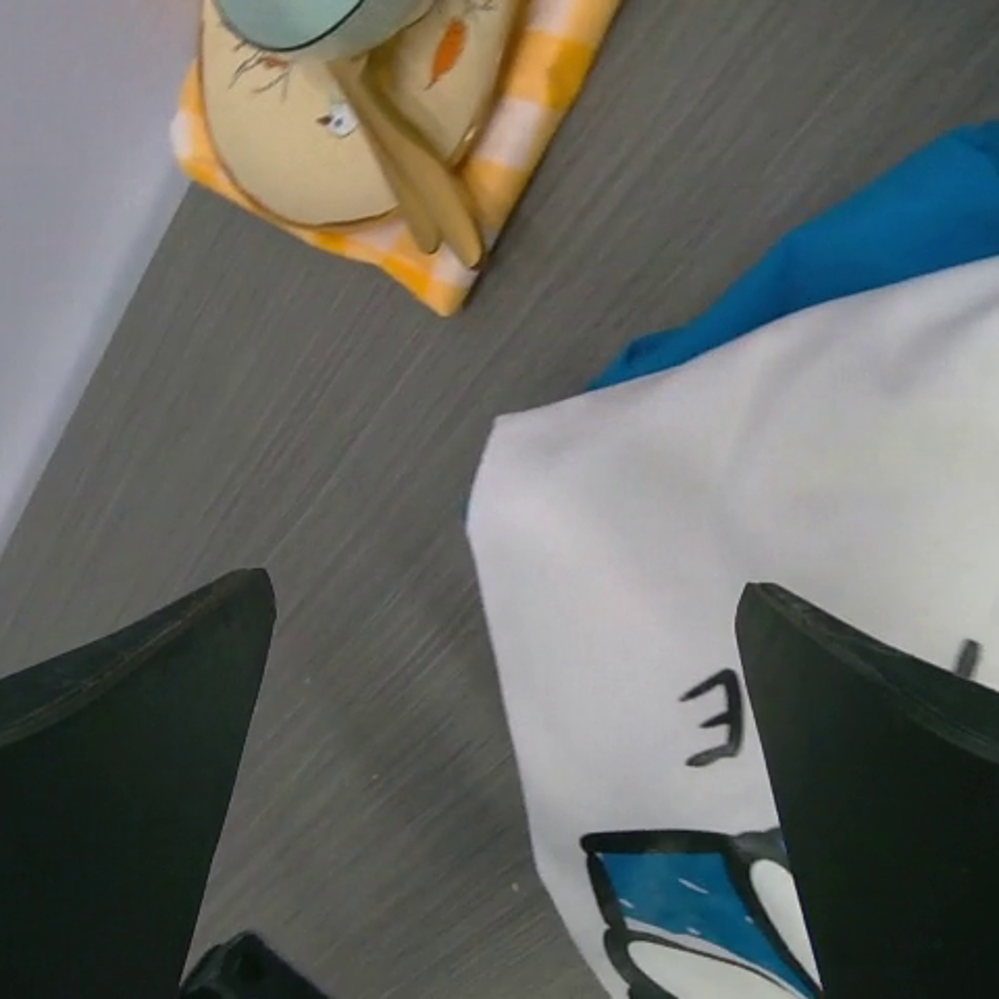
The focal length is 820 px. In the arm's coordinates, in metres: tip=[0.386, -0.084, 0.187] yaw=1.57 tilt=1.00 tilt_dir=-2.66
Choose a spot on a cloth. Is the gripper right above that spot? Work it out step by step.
Cloth: at (560, 40)
Going straight down, the gripper lands at: (711, 555)
Error right in the image: about -0.079 m
Error up in the image: about 0.186 m
Image right, in the arm's axes = (cos(yaw), sin(yaw)) = (cos(1.57), sin(1.57)) = (0.001, 1.000)
Image up, in the arm's axes = (-sin(yaw), cos(yaw)) = (-1.000, 0.001)
Move = error right * image right + error up * image up = -0.079 * (0.001, 1.000) + 0.186 * (-1.000, 0.001) = (-0.186, -0.079) m
Target = tip + move = (0.386, -0.084) + (-0.186, -0.079) = (0.200, -0.163) m
Length of the move = sqrt((-0.186)^2 + (-0.079)^2) = 0.202 m
Lined up (within 0.02 m)? 0.202 >= 0.02, so no
